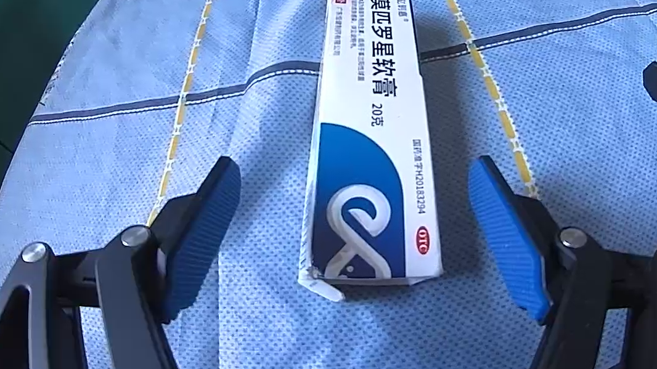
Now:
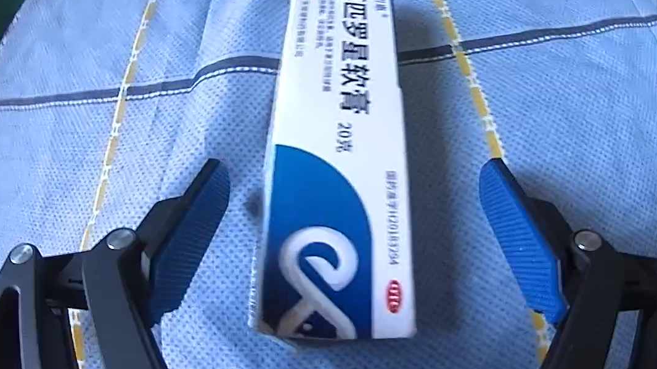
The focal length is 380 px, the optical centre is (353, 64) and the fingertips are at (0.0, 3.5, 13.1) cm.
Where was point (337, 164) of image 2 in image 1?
[371, 135]
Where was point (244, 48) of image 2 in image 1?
[289, 55]
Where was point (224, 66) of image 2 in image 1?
[273, 70]
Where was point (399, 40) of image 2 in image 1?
[420, 42]
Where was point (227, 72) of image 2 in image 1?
[276, 75]
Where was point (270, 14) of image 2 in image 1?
[309, 27]
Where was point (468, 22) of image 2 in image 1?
[479, 23]
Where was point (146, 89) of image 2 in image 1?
[204, 95]
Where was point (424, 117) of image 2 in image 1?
[445, 101]
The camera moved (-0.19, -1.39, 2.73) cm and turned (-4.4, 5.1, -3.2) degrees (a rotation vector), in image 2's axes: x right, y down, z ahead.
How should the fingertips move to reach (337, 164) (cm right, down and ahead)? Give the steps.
Match in image 1: (371, 135)
Lens distortion: small
Corrected for the turn = (371, 135) rotated by (4.4, -5.1, 3.2) degrees = (334, 105)
Parallax in y = 105 - 164 = -59 px
Pixels from centre = 105 - 64 = 41 px
Depth = (focal length * move down - pixels from centre * move ahead) / parallax = (380 * (-1.39) - 41 * 2.73) / (-59) = (-528.2 - 111.93) / (-59) = -640.13 / (-59) = 10.8 cm
Right of the camera = (x - centre x) * depth / focal length = (337 - 353) * 10.8 / 380 = -0.5 cm
Down from the camera = (y - centre y) * depth / focal length = (164 - 64) * 10.8 / 380 = 2.8 cm
From the fingertips = (right, down, depth) - fingertips = (-0.5, 2.8, 10.8) - (0.0, 3.5, 13.1) = (-0.5, -0.7, -2.3) cm
Is that point where the fingertips would close? maybe
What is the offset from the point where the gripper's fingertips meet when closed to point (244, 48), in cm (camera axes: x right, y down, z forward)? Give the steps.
Match in image 1: (289, 55)
Lens distortion: small
Corrected for the turn = (289, 55) rotated by (4.4, -5.1, 3.2) degrees = (255, 21)
Parallax in y = 21 - 48 = -27 px
Pixels from centre = 21 - 64 = -43 px
Depth = (focal length * move down - pixels from centre * move ahead) / parallax = (380 * (-1.39) - (-43) * 2.73) / (-27) = (-528.2 - (-117.39)) / (-27) = -410.81 / (-27) = 15.2 cm
Right of the camera: about -4.5 cm
Down from the camera: about -0.7 cm
From the fingertips = (right, down, depth) - fingertips = (-4.5, -0.7, 15.2) - (0.0, 3.5, 13.1) = (-4.5, -4.2, 2.1) cm
Is that point where the fingertips would close? no
